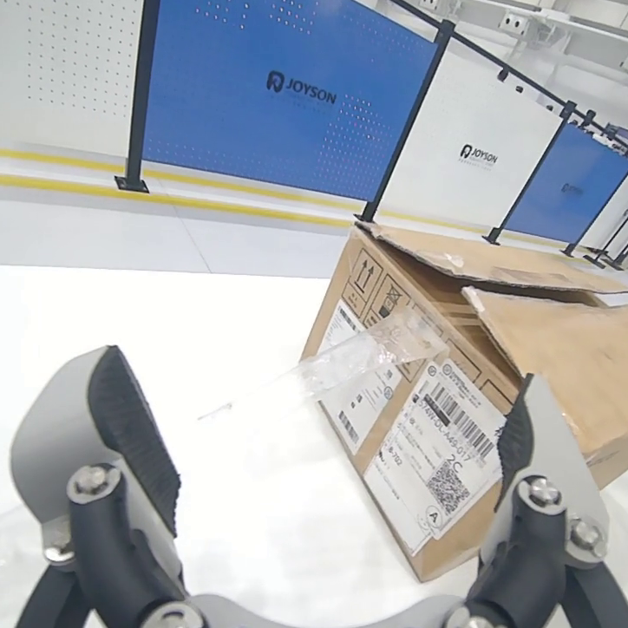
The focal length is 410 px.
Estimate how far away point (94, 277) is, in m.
0.434
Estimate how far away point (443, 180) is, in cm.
288.7
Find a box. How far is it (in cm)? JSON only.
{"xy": [417, 427], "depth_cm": 29.8}
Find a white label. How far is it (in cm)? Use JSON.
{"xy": [437, 462], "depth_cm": 28.4}
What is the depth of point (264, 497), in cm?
31.7
